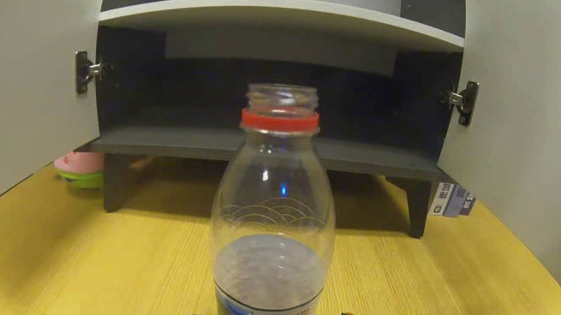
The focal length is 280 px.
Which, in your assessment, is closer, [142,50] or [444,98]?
[444,98]

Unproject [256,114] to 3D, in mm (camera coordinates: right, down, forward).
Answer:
(-9, -19, 107)

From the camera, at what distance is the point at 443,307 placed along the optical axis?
0.785 ft

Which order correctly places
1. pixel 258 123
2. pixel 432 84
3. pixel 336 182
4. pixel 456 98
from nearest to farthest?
pixel 258 123 → pixel 456 98 → pixel 432 84 → pixel 336 182

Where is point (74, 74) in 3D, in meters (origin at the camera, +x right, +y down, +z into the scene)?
(-0.231, -0.120, 0.238)

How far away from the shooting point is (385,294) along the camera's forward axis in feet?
0.862

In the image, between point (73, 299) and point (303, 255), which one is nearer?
point (303, 255)

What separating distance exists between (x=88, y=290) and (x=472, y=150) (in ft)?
1.504

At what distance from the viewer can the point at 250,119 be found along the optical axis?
0.357 feet

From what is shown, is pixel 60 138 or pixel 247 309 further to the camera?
pixel 60 138

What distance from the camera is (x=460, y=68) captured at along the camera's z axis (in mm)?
286

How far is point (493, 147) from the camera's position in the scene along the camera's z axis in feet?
0.723

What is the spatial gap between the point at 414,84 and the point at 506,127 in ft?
0.828

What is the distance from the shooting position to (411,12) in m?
0.448

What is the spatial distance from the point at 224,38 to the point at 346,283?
1.704ft

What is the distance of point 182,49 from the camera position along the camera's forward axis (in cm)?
50.4

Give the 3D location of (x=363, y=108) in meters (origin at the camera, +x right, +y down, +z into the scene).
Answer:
(0.173, -0.122, 0.560)

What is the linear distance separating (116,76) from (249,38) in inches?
10.82

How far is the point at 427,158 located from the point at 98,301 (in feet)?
1.475

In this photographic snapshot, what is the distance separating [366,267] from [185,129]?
0.307 m

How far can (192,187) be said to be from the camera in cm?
44.5

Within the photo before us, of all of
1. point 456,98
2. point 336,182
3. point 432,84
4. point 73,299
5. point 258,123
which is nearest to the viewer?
point 258,123

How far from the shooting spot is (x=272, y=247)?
0.355 ft
